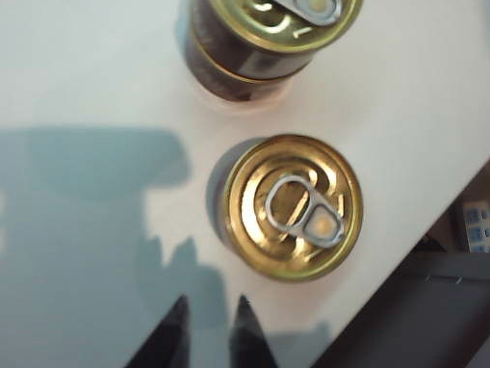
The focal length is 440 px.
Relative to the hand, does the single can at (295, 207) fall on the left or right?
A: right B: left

A

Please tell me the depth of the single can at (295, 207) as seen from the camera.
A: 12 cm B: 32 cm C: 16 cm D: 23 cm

C

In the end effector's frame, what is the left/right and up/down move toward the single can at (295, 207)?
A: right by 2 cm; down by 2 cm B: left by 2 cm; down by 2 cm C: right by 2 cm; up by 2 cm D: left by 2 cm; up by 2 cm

A

